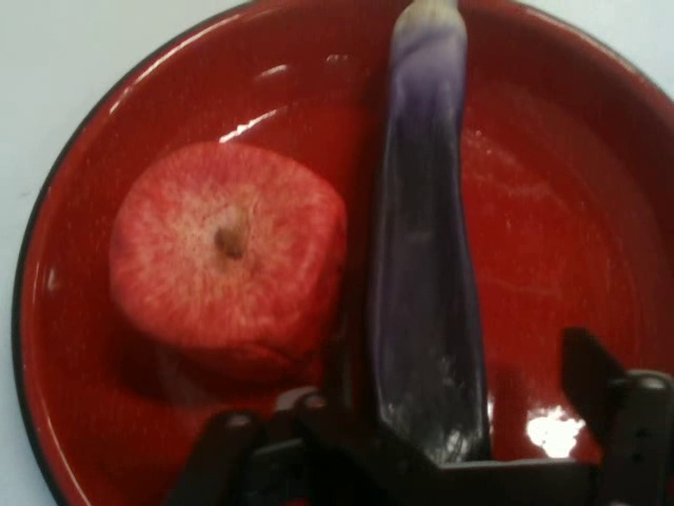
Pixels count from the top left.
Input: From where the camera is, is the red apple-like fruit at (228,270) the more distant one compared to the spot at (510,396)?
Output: No
